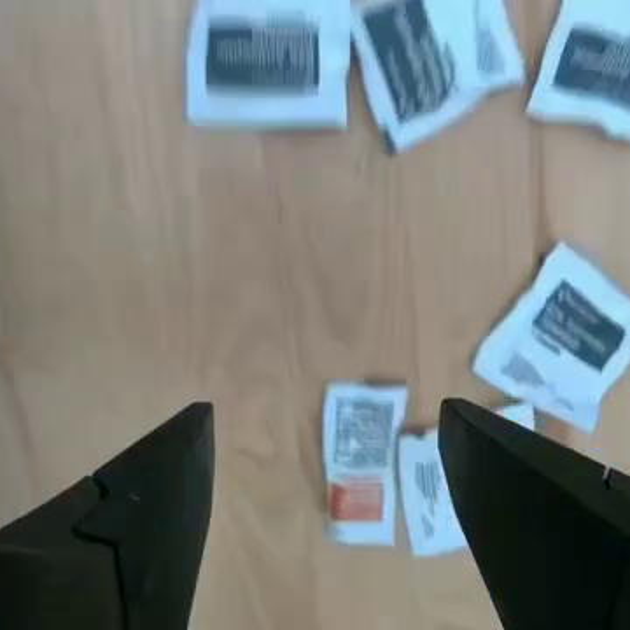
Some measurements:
Prompt: What's the forward offset of the white printed packet at (x=622, y=41) from the fingertips along the tool axis, in inches? Number only.
Response: 4.5

Prompt: In the wrist-mounted camera's frame, is an up or a down shift needed to point at the white printed packet at (x=622, y=41)?
Response: up

Prompt: The white printed packet at (x=622, y=41) — left of the gripper or not?
Response: Nope.

